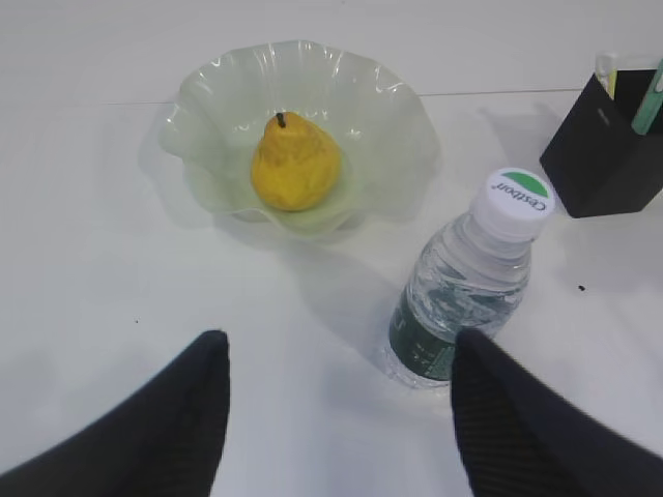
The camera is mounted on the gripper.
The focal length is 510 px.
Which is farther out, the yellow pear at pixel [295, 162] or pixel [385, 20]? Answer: pixel [385, 20]
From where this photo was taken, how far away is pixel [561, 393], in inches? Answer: 14.1 in
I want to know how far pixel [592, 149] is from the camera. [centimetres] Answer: 41.8 cm
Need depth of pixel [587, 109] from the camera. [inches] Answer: 16.6 in
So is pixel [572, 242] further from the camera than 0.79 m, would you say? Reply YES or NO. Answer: NO
